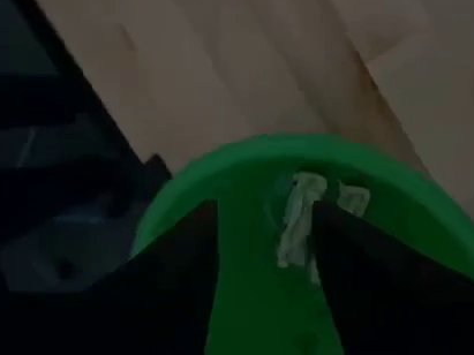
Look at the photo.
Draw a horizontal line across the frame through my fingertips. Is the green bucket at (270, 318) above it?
No.
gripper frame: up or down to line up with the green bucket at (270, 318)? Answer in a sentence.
The gripper should go down.
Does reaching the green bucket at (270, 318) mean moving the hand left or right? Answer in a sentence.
For the green bucket at (270, 318), it's right.
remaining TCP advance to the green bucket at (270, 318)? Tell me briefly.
Close to 0.100 metres.
